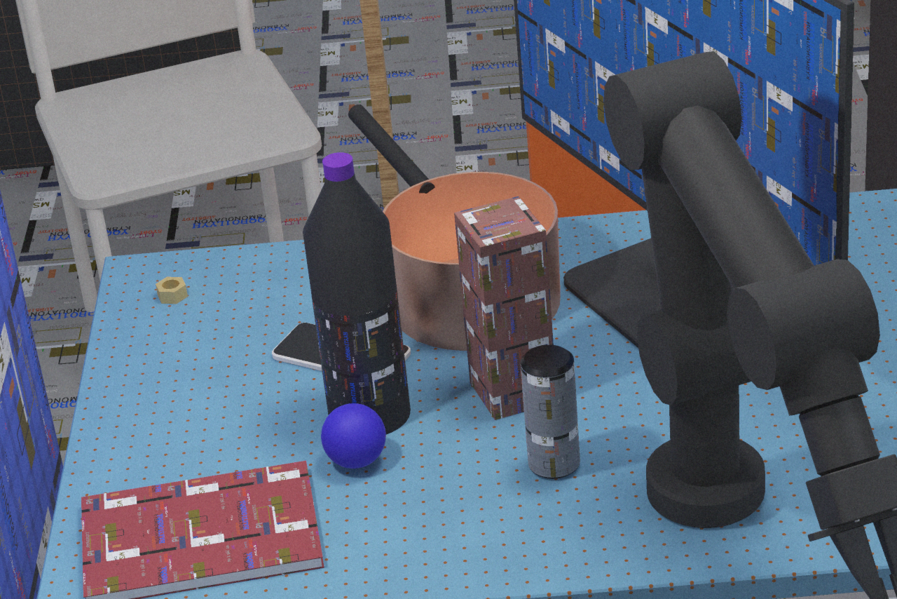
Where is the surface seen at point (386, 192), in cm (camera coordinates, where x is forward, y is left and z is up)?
(429.3, 12.6, 21.7)

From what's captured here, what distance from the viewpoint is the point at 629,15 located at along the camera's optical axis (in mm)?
2255

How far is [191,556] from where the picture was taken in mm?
2061

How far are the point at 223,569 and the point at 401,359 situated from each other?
308mm

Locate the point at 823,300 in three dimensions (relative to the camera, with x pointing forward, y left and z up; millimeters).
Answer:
(1740, -309, -1)

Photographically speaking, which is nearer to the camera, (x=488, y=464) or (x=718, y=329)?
(x=718, y=329)

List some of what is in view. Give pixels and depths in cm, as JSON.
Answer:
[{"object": "can", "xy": [550, 411], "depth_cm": 208.8}, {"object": "nut", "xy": [172, 290], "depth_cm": 246.6}]

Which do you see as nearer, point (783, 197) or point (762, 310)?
point (762, 310)

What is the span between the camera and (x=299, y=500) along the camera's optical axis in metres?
2.121

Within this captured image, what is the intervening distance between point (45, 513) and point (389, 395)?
638 mm

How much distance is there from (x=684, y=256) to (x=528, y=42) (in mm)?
624

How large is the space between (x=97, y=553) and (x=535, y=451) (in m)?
0.446

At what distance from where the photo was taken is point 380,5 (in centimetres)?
514.6

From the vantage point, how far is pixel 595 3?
7.588 ft

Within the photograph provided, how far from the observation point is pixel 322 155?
4.542 m

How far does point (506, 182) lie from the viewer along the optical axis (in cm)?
243.5

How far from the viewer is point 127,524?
6.928 feet

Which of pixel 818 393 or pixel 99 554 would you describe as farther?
pixel 99 554
